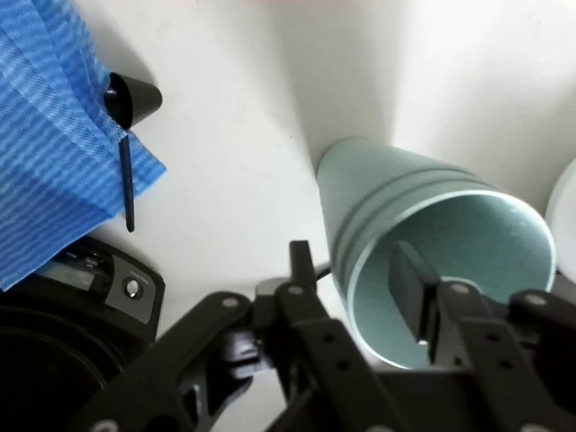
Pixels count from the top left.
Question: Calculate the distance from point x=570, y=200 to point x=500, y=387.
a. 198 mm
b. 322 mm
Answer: b. 322 mm

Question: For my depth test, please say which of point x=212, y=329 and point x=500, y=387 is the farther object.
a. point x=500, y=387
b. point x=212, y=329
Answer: b. point x=212, y=329

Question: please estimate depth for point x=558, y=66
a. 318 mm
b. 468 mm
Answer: a. 318 mm

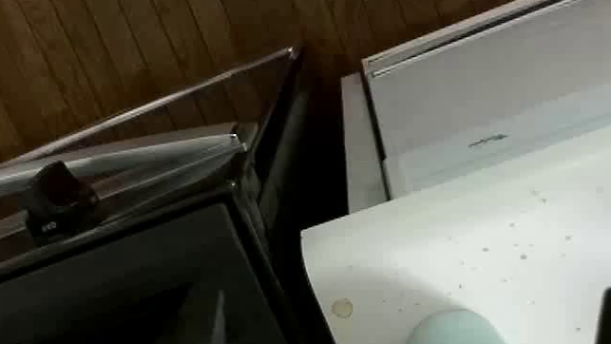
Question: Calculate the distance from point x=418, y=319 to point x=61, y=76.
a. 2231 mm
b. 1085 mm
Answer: b. 1085 mm

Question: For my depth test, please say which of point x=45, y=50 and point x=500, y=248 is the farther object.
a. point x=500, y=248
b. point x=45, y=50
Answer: b. point x=45, y=50

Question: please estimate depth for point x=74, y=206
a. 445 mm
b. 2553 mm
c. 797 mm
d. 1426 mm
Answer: a. 445 mm

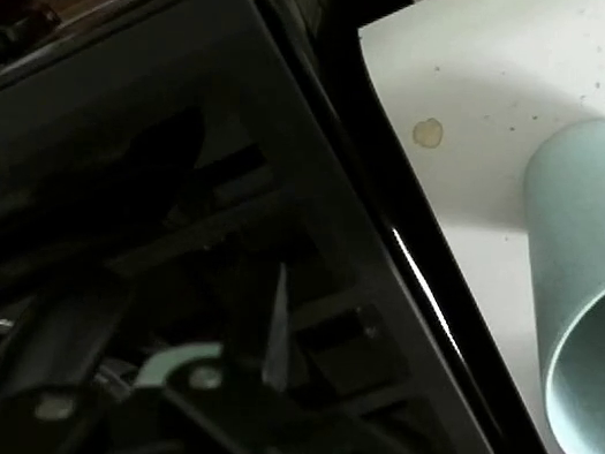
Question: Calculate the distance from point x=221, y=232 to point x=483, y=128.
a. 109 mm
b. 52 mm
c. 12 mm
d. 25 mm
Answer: a. 109 mm

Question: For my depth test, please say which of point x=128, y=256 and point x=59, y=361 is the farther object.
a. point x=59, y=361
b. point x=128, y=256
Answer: b. point x=128, y=256

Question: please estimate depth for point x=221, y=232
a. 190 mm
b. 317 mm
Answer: b. 317 mm

